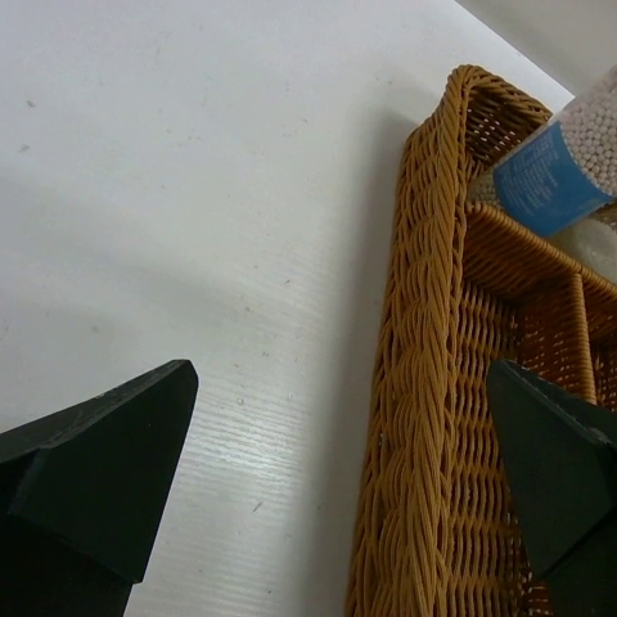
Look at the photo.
Checking alignment with the wicker tray at pixel (423, 321): does the arm go left or right?
=> Right
how far do I still have to push forward to be even with the wicker tray at pixel (423, 321)
[inches]
=> 2.6 inches
